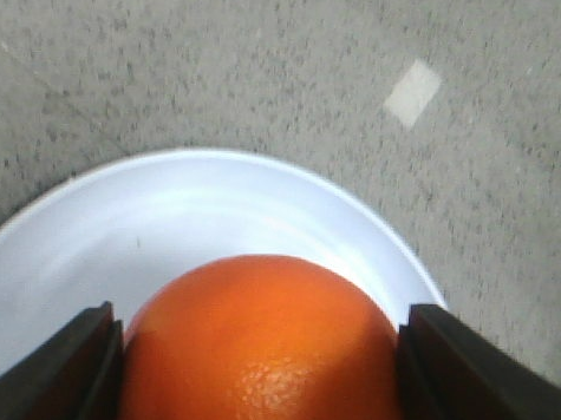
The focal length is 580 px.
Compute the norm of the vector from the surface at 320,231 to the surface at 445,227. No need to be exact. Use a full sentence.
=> The distance separating the surface at 320,231 and the surface at 445,227 is roughly 3 inches.
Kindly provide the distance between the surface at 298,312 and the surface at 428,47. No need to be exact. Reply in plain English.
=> Straight-line distance, the surface at 298,312 to the surface at 428,47: 10 inches.
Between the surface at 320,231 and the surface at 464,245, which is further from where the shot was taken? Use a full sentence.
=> Checking the surface at 464,245 against the surface at 320,231, the farther from the camera turns out to be the surface at 464,245.
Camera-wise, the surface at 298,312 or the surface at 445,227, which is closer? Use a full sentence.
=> The surface at 298,312 and the surface at 445,227 differ in depth, and the closer of them is the surface at 298,312.
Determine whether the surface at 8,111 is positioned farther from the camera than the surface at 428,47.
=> nope
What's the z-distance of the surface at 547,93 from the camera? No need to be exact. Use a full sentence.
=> Seen from the camera, the surface at 547,93 lies at a depth of 13 inches.
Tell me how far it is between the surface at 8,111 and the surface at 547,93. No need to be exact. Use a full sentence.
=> Measured point to point, the surface at 8,111 and the surface at 547,93 are 11 inches apart.
